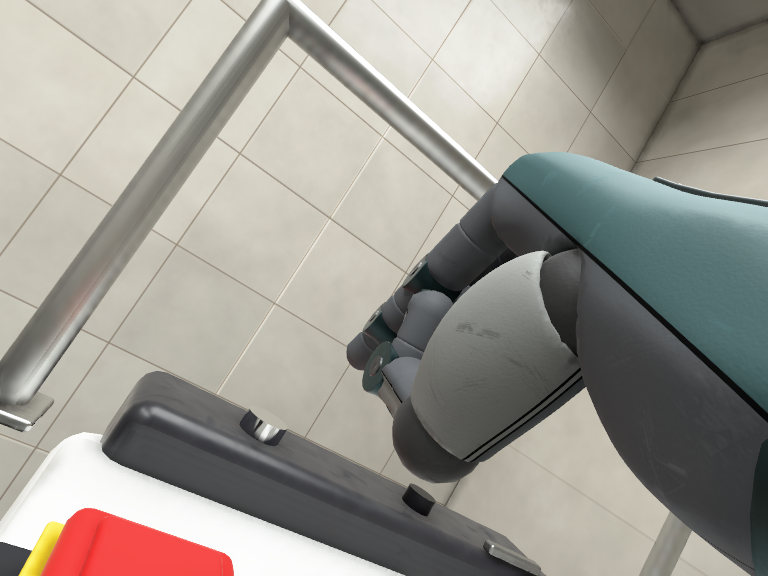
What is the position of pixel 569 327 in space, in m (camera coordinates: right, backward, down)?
(0.033, -0.080, 0.007)

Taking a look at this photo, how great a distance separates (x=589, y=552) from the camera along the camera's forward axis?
44.12 inches

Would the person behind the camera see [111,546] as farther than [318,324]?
No

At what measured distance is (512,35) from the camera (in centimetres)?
150.3

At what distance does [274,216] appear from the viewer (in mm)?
1268

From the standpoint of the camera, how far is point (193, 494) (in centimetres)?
37.4

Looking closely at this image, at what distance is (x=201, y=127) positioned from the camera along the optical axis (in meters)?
0.308

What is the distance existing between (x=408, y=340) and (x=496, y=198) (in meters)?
0.048

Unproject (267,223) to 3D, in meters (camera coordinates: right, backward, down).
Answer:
(-0.329, -1.263, -0.182)

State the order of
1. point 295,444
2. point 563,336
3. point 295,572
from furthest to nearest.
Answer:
1. point 295,444
2. point 295,572
3. point 563,336

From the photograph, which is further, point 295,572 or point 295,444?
point 295,444

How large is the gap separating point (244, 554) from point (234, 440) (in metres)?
0.093

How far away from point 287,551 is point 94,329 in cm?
100.2

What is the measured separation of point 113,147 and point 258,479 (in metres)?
1.042

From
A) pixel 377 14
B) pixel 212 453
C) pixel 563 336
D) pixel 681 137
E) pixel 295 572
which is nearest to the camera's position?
pixel 563 336

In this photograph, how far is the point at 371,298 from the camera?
140.3 centimetres

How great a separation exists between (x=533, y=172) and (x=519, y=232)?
0.017m

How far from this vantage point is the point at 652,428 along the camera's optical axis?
6.1 centimetres

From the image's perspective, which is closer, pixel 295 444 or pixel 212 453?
pixel 212 453

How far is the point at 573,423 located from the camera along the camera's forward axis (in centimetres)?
135.7

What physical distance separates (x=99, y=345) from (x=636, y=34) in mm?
2100

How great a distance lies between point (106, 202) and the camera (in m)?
1.113

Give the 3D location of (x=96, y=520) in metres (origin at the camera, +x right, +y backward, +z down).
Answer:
(-0.115, -0.179, 0.093)
